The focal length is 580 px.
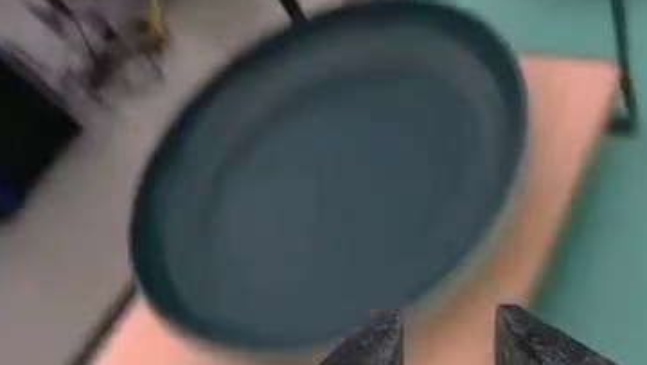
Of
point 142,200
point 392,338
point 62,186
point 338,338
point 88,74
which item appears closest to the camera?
point 392,338

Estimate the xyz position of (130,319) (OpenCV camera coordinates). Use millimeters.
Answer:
(-103, 75, 326)

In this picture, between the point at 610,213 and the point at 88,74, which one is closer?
the point at 610,213

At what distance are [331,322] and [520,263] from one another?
3.31 inches

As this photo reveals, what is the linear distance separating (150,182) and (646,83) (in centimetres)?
27.7

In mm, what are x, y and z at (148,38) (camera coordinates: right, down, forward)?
(-747, -618, 2725)

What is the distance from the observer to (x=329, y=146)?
30.7 centimetres

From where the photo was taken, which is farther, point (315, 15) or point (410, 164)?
point (315, 15)

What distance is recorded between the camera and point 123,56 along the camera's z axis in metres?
2.736

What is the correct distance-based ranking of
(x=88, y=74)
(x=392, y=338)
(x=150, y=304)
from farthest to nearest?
(x=88, y=74)
(x=150, y=304)
(x=392, y=338)

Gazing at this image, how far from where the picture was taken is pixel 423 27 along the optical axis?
30.6cm

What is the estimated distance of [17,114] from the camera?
2.357m

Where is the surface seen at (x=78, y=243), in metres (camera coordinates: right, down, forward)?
(-0.816, 0.212, 2.075)

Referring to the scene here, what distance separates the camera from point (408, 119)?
0.291 m

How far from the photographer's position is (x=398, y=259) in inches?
9.72

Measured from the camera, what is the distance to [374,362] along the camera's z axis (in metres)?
0.078

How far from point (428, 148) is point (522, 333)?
194 mm

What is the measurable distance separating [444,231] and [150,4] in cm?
290.0

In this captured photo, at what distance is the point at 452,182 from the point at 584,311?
8.8cm

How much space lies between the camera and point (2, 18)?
3.189 metres

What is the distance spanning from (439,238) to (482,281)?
0.026 meters

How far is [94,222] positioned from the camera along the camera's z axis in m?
2.107

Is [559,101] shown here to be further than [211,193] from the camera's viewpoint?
No
